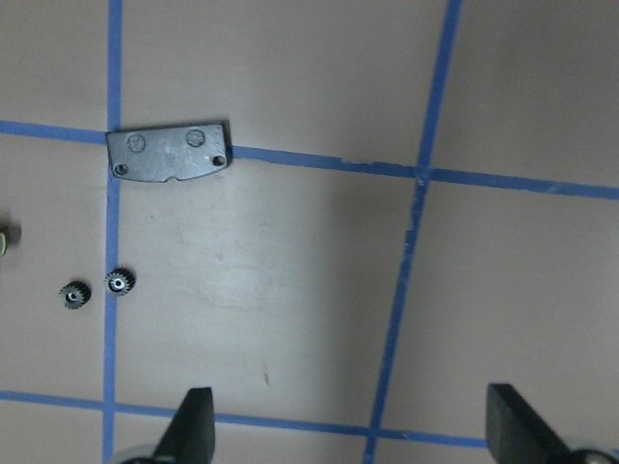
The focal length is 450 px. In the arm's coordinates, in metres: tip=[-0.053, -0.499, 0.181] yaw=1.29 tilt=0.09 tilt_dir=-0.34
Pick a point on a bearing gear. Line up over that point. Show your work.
Bearing gear: pixel (75, 292)
Where the gripper would land: (329, 252)
Gap right in the image ≈ -0.209 m
Gap up in the image ≈ -0.027 m
Image right, in the arm's axes = (cos(yaw), sin(yaw)) = (cos(1.29), sin(1.29)) = (0.277, 0.961)
Image up, in the arm's axes = (-sin(yaw), cos(yaw)) = (-0.961, 0.277)
Move = gap right × image right + gap up × image up = -0.209 × (0.277, 0.961) + (-0.027) × (-0.961, 0.277) = (-0.032, -0.208) m
New position = tip + move = (-0.053, -0.499) + (-0.032, -0.208) = (-0.085, -0.707) m
Distance to move = √((-0.032)² + (-0.208)²) = 0.210 m
Lined up to begin with (within 0.02 m)? 0.210 ≥ 0.02, so no
